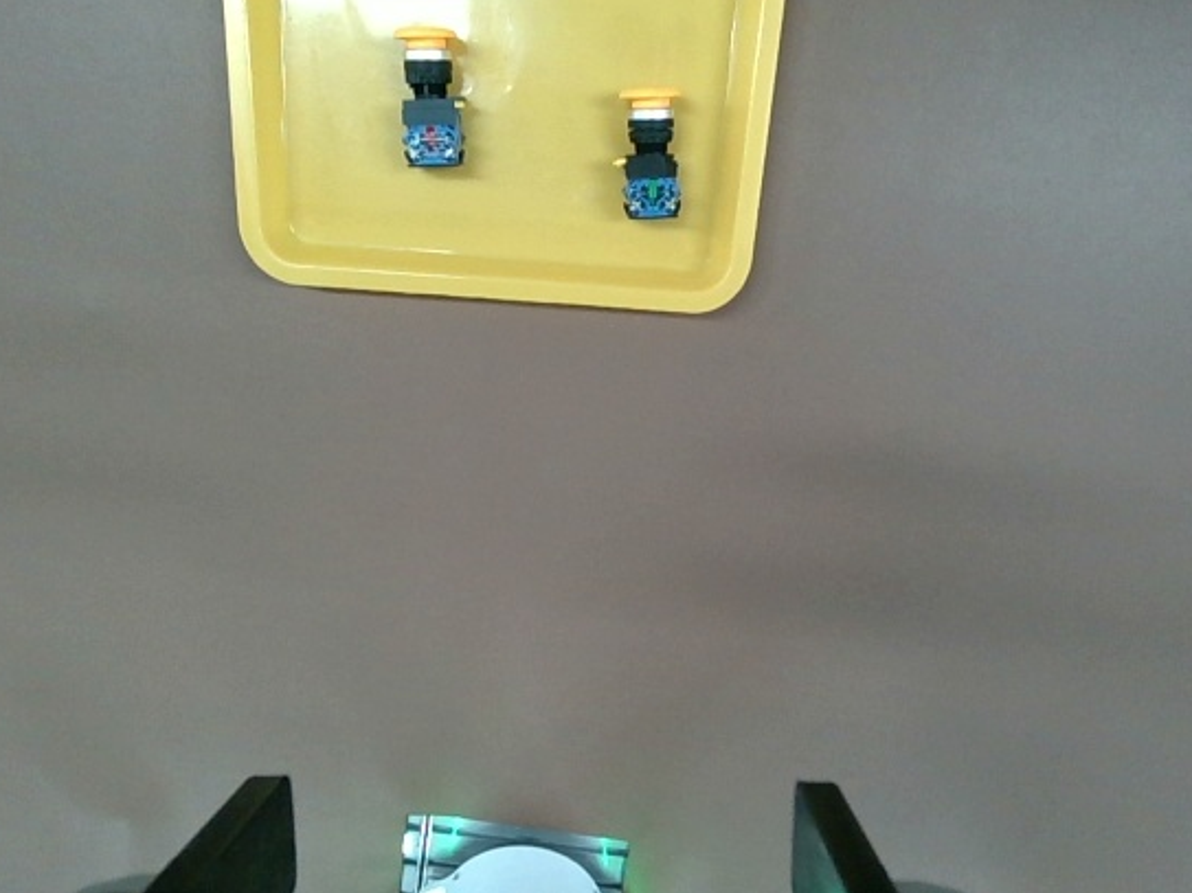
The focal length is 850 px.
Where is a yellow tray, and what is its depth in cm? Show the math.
Location: (519, 224)
Edge pixels: (233, 136), (767, 136)
Span in the image = 767 − 233 = 534 px
Actual span ≈ 33.4 cm
Depth = focal length × actual span / span in the image = 850 × 33.4 / 534 = 53.2 cm
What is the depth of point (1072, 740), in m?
0.715
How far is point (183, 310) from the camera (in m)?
0.590
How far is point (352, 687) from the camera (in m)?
0.694
